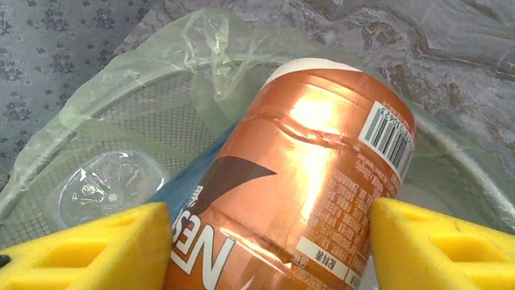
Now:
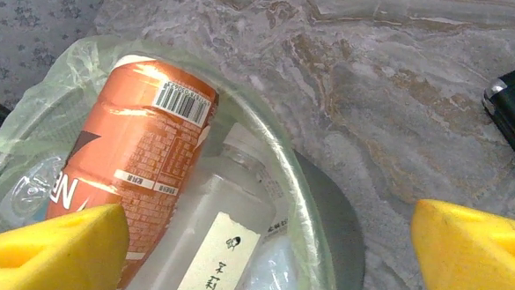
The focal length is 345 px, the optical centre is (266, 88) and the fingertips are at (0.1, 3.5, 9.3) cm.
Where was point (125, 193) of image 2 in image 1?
[309, 282]
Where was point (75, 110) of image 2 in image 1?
[168, 97]
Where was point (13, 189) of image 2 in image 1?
[66, 181]
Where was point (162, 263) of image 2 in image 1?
out of view
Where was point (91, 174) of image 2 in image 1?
[256, 237]
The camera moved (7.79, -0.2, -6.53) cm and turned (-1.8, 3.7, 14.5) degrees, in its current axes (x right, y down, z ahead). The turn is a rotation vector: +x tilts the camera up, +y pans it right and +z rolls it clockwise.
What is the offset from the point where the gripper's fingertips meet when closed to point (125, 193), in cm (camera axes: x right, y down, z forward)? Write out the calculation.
Same point in image 1: (309, 282)
Lens distortion: small
Corrected for the turn = (309, 282) rotated by (1.8, -3.7, -14.5) degrees = (331, 253)
Disparity in x = 331 - 125 = 206 px
Pixels from centre = 331 - 266 = 65 px
Depth = (focal length × move right - pixels from centre × move ahead) / disparity = (345 × 7.79 - 65 × (-6.53)) / 206 = (2687.55 - (-424.45)) / 206 = 3112 / 206 = 15.1 cm
Right of the camera = (x - centre x) × depth / focal length = (125 - 266) × 15.1 / 345 = -6.2 cm
Down from the camera = (y - centre y) × depth / focal length = (193 - 88) × 15.1 / 345 = 4.6 cm
From the fingertips = (right, down, depth) - fingertips = (-6.2, 4.6, 15.1) - (0.1, 3.5, 9.3) = (-6.3, 1.1, 5.8) cm
Would closing now pinch that exact spot? no
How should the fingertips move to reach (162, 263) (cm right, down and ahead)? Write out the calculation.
Same point in image 1: out of view, so can't triangulate
Depth by eye ≈ 16.4 cm
Right of the camera = (x - centre x) × depth / focal length = (162 - 266) × 16.4 / 345 = -4.9 cm
Down from the camera = (y - centre y) × depth / focal length = (263 - 88) × 16.4 / 345 = 8.3 cm
From the fingertips = (right, down, depth) - fingertips = (-4.9, 8.3, 16.4) - (0.1, 3.5, 9.3) = (-5.0, 4.8, 7.1) cm
Would closing now pinch that exact spot? no
